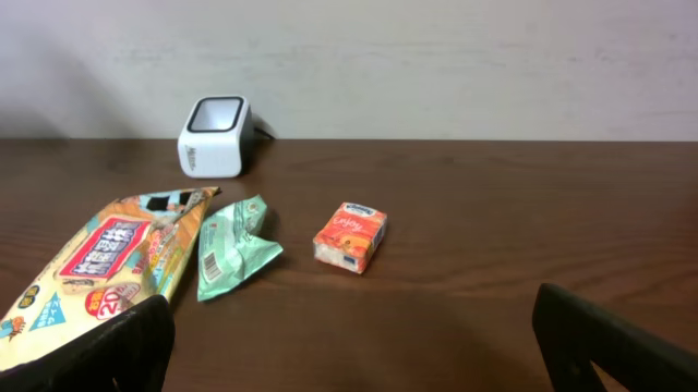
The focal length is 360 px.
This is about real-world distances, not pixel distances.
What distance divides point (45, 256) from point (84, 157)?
0.902ft

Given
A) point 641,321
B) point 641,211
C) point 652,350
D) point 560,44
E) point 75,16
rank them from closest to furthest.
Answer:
point 652,350
point 641,321
point 641,211
point 560,44
point 75,16

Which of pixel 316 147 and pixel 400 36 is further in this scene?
pixel 316 147

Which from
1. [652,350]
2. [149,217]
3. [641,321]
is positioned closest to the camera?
[652,350]

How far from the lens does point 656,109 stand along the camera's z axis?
1.781 feet

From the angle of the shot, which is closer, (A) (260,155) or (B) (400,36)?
(B) (400,36)

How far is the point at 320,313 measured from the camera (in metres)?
0.298

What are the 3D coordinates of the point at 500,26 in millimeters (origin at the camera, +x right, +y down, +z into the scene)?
(220, -240, 502)

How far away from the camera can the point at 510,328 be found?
0.278m

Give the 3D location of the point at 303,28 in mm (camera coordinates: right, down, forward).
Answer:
(-63, -248, 527)

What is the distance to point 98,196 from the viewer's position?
47.6 cm

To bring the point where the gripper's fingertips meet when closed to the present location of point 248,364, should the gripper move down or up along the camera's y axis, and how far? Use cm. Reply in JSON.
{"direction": "down", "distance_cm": 9.1}

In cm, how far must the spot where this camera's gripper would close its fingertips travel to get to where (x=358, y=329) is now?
20.2

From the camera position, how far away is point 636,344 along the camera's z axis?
0.063 meters

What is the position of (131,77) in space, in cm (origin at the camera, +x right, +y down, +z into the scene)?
(-36.1, -19.7, 59.1)

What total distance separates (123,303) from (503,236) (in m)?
0.355

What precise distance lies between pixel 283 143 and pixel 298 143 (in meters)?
0.027

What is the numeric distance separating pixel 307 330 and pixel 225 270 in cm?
8.9

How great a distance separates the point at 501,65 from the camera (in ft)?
1.735

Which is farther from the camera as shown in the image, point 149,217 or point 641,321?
point 149,217

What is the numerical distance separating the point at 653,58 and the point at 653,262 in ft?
1.145

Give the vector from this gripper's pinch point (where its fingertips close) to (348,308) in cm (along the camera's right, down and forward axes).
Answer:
(0.2, 6.2, 20.6)

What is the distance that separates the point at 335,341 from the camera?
0.898ft

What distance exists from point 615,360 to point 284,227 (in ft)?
1.175

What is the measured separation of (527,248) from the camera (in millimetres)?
356

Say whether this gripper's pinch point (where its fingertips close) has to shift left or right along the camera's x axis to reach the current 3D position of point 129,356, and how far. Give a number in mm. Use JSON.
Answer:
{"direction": "left", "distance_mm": 46}

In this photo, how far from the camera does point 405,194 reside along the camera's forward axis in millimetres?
454
